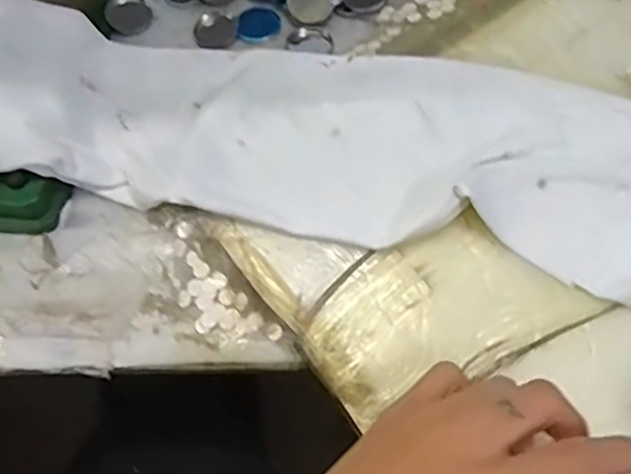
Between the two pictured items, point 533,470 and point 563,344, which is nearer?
point 533,470

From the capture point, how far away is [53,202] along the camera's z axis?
0.393 m

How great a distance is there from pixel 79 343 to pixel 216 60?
0.670ft

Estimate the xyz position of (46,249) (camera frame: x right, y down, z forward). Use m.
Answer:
(-0.163, 0.008, 0.389)

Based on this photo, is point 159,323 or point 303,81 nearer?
point 159,323

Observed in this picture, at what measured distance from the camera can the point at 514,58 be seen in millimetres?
408

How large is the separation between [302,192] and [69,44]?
18.0 centimetres

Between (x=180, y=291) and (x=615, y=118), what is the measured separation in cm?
27.5

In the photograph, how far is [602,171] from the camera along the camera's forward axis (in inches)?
14.80

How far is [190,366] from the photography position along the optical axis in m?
0.368

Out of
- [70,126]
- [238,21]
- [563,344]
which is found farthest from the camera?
[238,21]

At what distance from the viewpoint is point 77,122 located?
1.289 feet

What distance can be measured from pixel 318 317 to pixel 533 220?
0.131 meters

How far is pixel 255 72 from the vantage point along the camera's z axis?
417 mm

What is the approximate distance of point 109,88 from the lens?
0.415 meters

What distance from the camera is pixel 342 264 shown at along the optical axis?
361 millimetres

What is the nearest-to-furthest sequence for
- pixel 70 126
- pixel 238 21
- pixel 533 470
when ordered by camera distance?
pixel 533 470, pixel 70 126, pixel 238 21

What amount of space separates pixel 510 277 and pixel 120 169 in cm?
23.8

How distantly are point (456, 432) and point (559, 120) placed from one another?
7.97 inches

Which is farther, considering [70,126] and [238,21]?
[238,21]

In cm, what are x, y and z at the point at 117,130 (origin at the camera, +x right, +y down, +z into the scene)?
(-12.5, -6.7, 40.6)

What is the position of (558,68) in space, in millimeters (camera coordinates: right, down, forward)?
(149, -103, 405)

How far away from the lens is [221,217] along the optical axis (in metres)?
0.373
